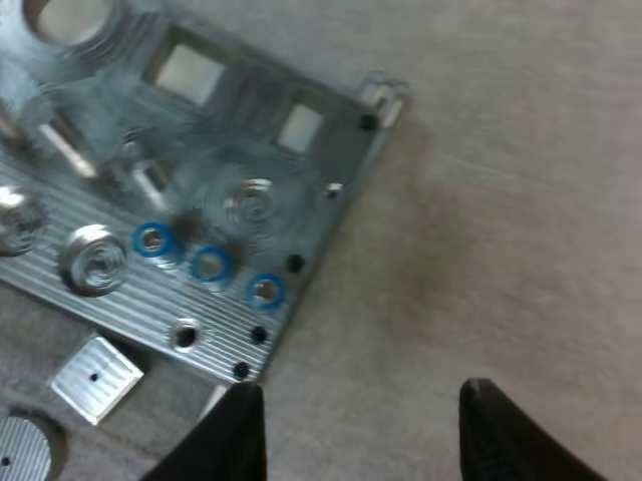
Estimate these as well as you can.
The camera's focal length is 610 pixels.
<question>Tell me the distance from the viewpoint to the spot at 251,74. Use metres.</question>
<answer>Close to 0.364 m.</answer>
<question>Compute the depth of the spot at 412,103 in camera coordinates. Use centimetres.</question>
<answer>The depth is 43.2 cm.</answer>
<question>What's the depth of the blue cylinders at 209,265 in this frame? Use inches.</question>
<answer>It's 13.6 in away.</answer>
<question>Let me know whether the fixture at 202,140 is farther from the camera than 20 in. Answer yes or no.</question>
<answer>No</answer>
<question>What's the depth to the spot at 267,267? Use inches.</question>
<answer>Approximately 13.7 in.</answer>
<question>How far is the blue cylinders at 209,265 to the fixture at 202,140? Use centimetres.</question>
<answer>My estimate is 7.3 cm.</answer>
